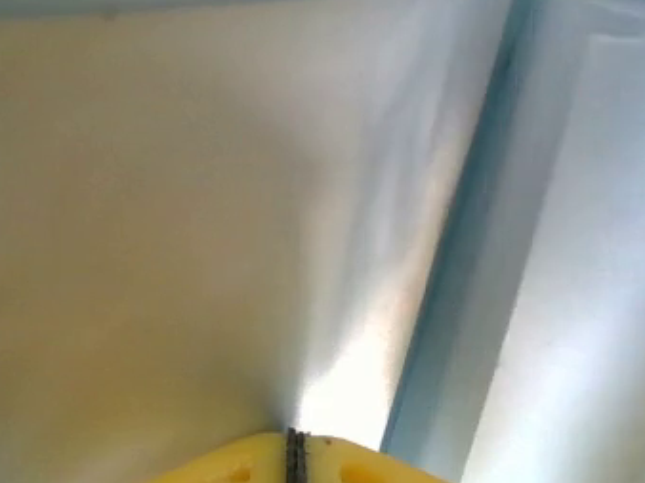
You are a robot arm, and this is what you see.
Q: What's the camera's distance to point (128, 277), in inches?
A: Approximately 2.9 inches
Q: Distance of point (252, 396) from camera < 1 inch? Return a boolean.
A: False
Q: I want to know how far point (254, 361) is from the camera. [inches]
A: Approximately 3.5 inches
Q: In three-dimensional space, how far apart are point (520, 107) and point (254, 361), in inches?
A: Approximately 1.7 inches
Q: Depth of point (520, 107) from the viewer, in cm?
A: Approximately 9.0 centimeters
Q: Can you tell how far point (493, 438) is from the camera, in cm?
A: Approximately 11.8 centimeters
